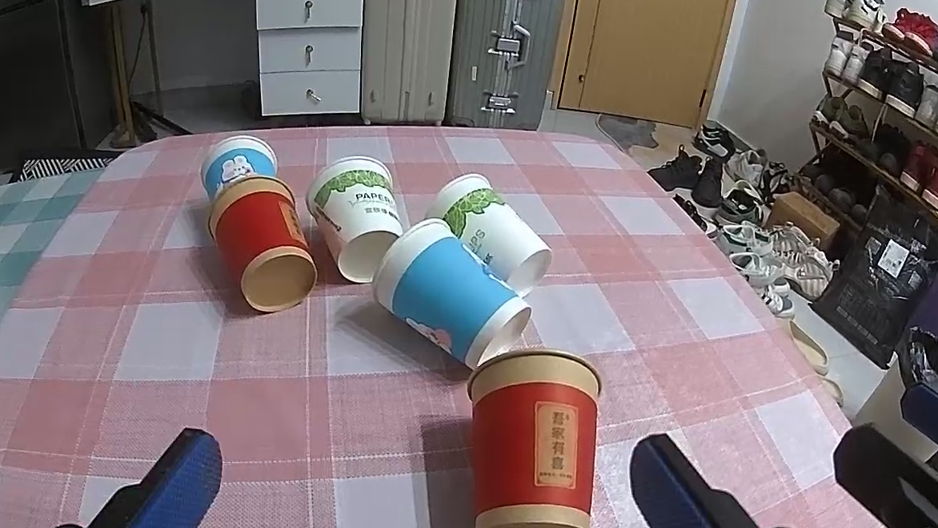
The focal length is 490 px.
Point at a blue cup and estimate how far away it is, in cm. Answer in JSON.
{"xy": [430, 284], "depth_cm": 30.8}
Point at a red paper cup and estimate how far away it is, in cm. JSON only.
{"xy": [533, 399], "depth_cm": 23.1}
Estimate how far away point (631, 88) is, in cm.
218.5
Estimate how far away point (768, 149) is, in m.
1.949
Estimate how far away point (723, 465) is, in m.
0.271
